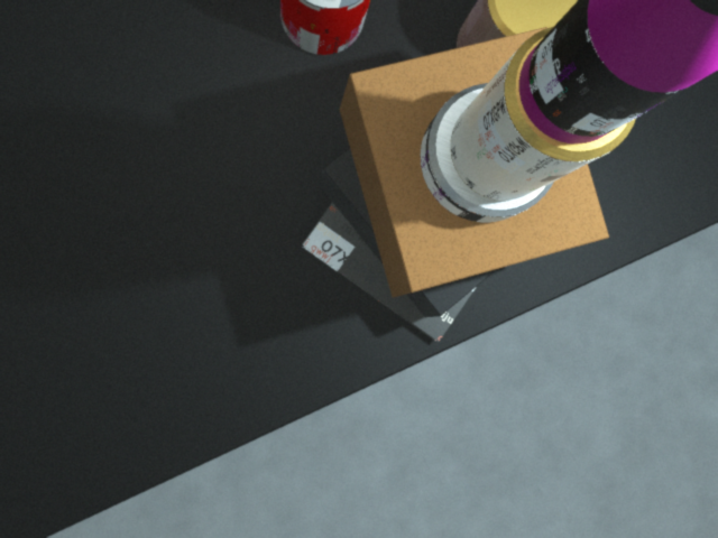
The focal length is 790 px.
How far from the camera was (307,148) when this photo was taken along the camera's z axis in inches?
26.54

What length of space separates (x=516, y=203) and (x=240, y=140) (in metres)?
0.28

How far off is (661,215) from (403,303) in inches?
9.82

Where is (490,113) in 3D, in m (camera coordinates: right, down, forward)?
(0.066, -0.077, 0.392)

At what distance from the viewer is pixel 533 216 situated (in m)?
0.52

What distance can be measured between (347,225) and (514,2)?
0.715 ft

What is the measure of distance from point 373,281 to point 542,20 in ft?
0.80

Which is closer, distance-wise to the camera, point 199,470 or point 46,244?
point 46,244

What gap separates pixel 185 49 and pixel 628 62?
0.48 metres

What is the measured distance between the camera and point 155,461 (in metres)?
0.64

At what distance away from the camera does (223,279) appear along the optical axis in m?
0.66

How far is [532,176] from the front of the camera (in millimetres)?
409

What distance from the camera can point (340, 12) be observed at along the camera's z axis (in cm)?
58.9

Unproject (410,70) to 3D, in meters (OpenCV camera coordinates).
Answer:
(0.034, -0.132, 0.522)

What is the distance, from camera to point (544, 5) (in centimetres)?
59.0

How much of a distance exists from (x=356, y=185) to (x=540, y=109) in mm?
264

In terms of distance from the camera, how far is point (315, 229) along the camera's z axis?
656mm

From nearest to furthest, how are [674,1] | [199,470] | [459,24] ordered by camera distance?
1. [674,1]
2. [459,24]
3. [199,470]

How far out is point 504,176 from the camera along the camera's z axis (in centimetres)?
42.6

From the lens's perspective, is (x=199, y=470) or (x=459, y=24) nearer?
(x=459, y=24)

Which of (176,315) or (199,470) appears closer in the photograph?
(176,315)

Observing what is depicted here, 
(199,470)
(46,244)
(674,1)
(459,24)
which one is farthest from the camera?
(199,470)

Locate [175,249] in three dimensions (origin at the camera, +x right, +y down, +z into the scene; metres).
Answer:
(-0.153, -0.016, 0.655)
